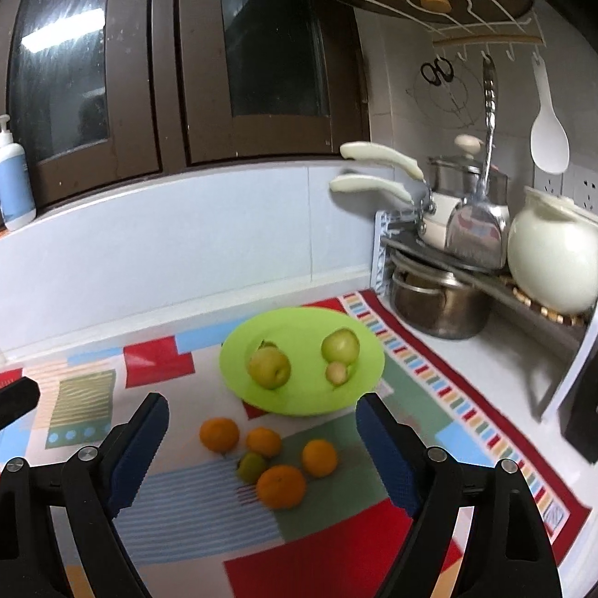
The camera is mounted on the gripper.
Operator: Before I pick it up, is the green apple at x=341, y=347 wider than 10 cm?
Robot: No.
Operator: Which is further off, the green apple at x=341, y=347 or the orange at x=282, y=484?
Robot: green apple
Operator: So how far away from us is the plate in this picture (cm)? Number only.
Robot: 43.3
